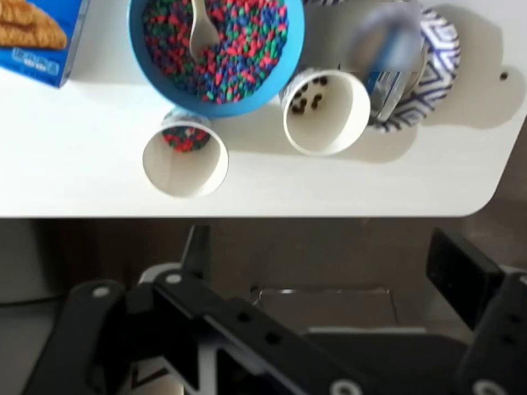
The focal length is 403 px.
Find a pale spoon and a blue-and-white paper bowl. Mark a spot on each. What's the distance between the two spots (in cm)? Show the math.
Pale spoon: at (203, 35), depth ~ 43.0 cm
Blue-and-white paper bowl: at (442, 59), depth ~ 48.2 cm
Offset across the image ~ 28.0 cm
Depth offset = 48.2 - 43.0 = 5.2 cm
Distance = sqrt(offset across the image**2 + depth offset**2) = sqrt(28.0**2 + 5.2**2) = 28.5 cm
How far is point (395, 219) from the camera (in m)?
1.591
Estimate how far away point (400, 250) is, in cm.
167.0
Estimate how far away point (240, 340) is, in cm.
8.4
